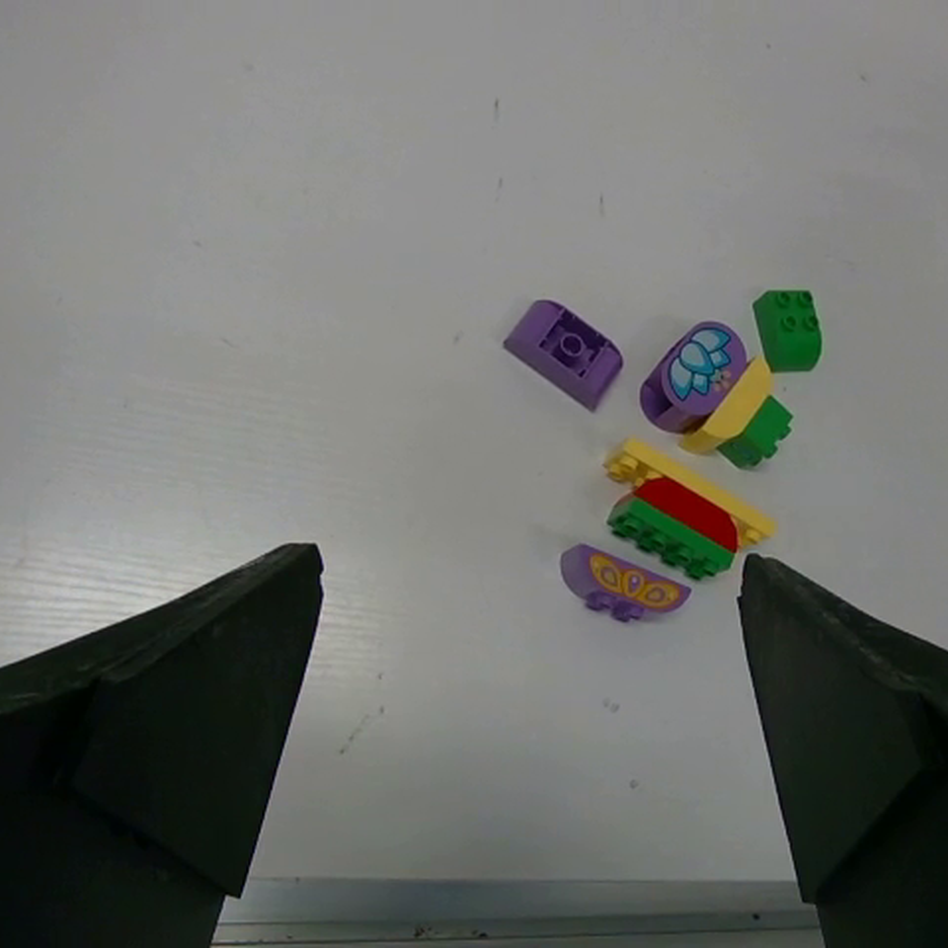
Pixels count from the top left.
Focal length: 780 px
the small green brick at column 787, row 320 real width (centimeters): 3.6
the small green brick at column 787, row 320 distance to camera (centimeters): 47.4
the green base brick at column 638, row 522 camera range (centimeters): 39.9
